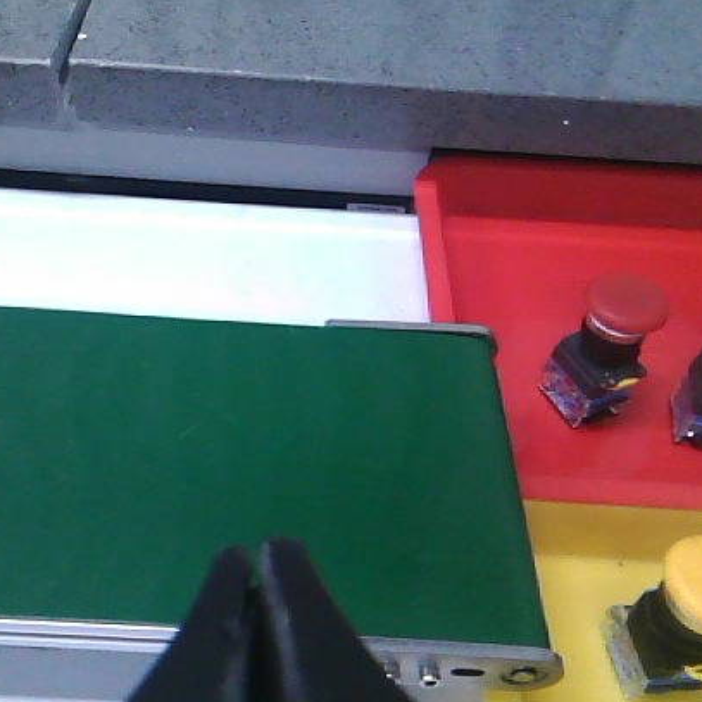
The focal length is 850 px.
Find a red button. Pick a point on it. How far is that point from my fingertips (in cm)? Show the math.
Where the fingertips would meet: at (271, 611), depth ≈ 11.7 cm
Red button: at (625, 302), depth ≈ 39.4 cm
Ahead = object depth − fingertip depth = 39.4 − 11.7 = 27.7 cm
Right of the fingertips ≈ 17.0 cm
Down from the fingertips ≈ -6.7 cm
Total distance = √(ahead² + right² + down²) = √(27.7² + 17.0² + (-6.7)²) = 33.2 cm
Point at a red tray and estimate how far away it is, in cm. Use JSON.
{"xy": [518, 230], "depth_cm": 54.3}
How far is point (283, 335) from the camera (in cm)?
38.5
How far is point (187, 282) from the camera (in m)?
0.507
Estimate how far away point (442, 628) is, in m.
0.298
